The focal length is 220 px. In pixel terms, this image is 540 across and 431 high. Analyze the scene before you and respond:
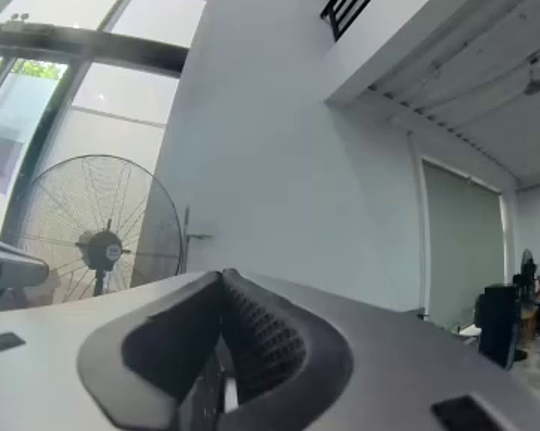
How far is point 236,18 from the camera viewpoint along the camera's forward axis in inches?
64.02

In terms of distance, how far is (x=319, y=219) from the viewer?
1.732m

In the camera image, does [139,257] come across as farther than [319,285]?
No

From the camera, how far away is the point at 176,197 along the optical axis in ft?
4.243

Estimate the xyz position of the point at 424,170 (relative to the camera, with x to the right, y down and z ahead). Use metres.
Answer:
(2.048, -0.483, 2.763)

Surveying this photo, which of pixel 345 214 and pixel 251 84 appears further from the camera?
pixel 345 214

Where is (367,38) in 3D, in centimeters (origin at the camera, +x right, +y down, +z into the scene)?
(84.7, -131.7, 140.4)

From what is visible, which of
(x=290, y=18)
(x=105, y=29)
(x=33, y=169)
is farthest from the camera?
(x=290, y=18)

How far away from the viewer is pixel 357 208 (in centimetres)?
191.8

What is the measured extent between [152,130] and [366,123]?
2.030 m

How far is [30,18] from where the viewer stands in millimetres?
896

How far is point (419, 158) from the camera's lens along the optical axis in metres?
2.438

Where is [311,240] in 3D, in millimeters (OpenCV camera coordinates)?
(293, 184, 1678)

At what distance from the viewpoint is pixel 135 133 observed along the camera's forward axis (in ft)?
4.802

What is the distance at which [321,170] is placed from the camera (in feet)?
5.871

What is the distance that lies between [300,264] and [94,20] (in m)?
2.967

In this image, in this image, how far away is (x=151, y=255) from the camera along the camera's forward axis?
3.905 ft

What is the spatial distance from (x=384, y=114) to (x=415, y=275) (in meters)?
1.662

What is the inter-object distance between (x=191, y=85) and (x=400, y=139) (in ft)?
7.512

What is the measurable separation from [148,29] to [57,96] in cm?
112.8

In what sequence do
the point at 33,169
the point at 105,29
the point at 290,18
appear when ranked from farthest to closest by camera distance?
the point at 290,18 → the point at 105,29 → the point at 33,169

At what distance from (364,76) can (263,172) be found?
1.185m

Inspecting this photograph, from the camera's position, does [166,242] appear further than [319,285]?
No
